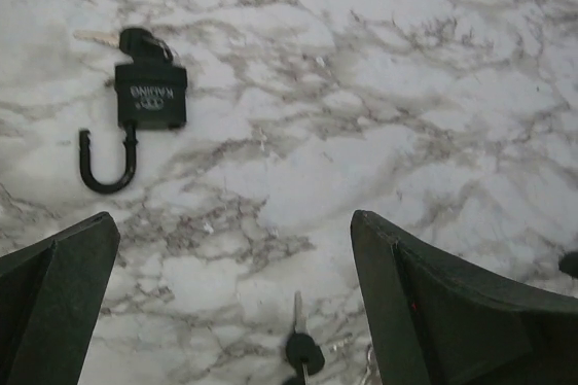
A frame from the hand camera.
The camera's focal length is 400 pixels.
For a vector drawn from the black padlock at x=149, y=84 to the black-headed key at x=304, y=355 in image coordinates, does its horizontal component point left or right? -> right
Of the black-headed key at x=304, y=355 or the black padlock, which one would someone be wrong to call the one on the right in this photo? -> the black padlock
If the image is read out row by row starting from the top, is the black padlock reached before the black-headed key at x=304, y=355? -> yes
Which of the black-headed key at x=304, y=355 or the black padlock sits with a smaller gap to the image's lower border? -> the black-headed key
